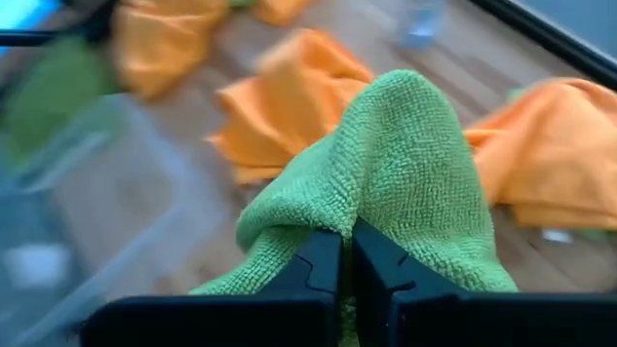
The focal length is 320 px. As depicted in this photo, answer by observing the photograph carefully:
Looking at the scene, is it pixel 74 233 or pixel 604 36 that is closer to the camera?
pixel 604 36

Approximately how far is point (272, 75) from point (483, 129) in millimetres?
303

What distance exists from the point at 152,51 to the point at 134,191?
234 mm

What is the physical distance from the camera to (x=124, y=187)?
0.528 metres

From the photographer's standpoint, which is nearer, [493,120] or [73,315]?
[73,315]

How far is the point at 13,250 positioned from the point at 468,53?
26.42 inches

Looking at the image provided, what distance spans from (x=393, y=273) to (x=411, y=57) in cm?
48.6

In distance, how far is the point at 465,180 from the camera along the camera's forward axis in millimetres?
118

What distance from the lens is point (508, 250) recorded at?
38.9cm

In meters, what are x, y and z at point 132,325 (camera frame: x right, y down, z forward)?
(-0.020, 0.017, 0.035)

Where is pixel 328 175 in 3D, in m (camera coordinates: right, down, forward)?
(0.007, 0.001, 0.104)

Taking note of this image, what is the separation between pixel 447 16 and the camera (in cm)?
49.2

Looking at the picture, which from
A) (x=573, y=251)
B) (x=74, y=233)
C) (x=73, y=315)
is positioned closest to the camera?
(x=73, y=315)

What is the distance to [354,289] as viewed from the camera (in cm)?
8.8

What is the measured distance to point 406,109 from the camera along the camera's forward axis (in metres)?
0.117

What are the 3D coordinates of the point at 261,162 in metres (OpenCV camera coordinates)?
(-0.069, -0.017, 0.473)

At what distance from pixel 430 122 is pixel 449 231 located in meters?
0.041

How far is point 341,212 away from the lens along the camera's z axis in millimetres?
93

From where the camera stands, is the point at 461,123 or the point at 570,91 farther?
the point at 461,123

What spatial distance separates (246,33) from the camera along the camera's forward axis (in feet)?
1.849

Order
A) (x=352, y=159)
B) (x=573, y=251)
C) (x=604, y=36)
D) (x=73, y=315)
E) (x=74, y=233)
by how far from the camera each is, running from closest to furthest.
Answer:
(x=352, y=159) < (x=73, y=315) < (x=573, y=251) < (x=604, y=36) < (x=74, y=233)

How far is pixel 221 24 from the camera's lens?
58.1cm

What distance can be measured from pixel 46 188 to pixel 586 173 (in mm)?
787
